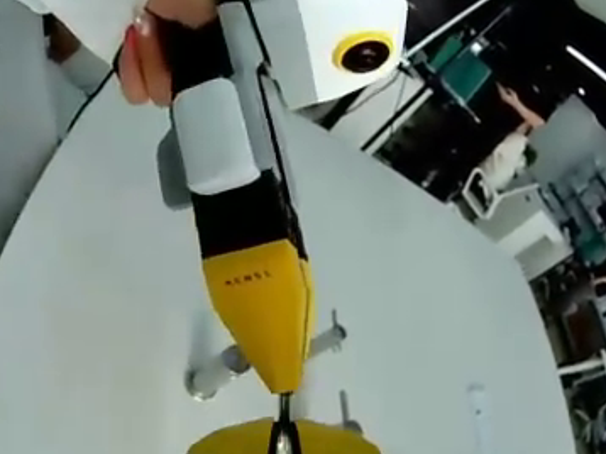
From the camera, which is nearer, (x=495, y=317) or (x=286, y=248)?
(x=286, y=248)

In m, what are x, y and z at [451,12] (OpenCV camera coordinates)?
(0.299, -0.426, 0.574)

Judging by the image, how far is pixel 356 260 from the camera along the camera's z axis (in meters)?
0.447

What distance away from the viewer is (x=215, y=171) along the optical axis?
0.315ft

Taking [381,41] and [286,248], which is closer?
[286,248]

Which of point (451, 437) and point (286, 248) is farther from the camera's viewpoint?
point (451, 437)

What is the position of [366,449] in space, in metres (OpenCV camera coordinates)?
(0.018, 0.058, 0.081)

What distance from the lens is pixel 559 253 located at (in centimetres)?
328.8

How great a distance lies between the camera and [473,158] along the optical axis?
7.041 ft

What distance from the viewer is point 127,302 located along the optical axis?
24.1 centimetres

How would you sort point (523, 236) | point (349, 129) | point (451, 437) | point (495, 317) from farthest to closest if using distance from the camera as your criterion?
point (523, 236)
point (349, 129)
point (495, 317)
point (451, 437)

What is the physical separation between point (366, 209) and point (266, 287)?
459 millimetres

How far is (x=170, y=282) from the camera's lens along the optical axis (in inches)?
10.77

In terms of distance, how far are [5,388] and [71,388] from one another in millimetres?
47

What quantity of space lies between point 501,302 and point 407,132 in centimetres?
217.9

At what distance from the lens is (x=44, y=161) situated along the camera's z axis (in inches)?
10.57

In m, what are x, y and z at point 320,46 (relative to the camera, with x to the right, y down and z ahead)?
(0.009, -0.073, 0.131)

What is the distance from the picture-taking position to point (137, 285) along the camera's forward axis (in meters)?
0.255

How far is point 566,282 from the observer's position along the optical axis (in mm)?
3569

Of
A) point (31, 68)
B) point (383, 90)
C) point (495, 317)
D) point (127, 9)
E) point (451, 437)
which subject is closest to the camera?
point (127, 9)

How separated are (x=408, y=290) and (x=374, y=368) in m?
0.160

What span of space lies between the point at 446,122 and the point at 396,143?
495 mm

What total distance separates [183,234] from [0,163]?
0.179 metres
